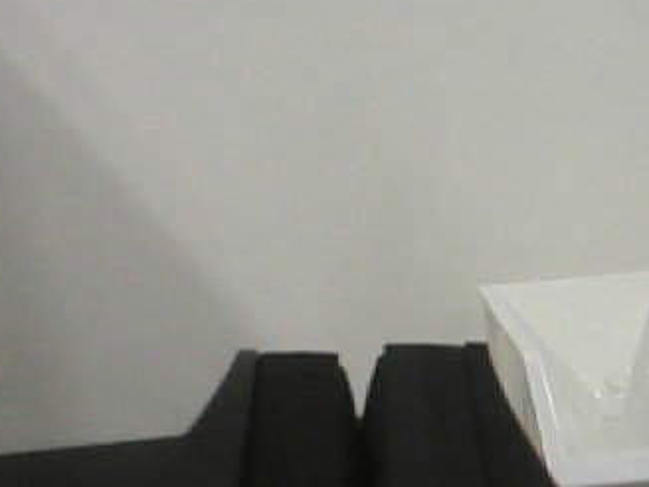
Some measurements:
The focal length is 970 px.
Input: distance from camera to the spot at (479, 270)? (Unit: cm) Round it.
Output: Roughly 82 cm from the viewpoint.
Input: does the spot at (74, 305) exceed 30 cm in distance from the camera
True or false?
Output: True.
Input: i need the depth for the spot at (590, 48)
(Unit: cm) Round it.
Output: Roughly 79 cm.
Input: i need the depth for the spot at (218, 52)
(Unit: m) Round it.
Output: The depth is 0.79 m.
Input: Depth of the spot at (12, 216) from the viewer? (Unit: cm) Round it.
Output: 82 cm from the camera.
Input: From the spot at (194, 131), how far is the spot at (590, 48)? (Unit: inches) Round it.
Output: About 13 in, straight-line.
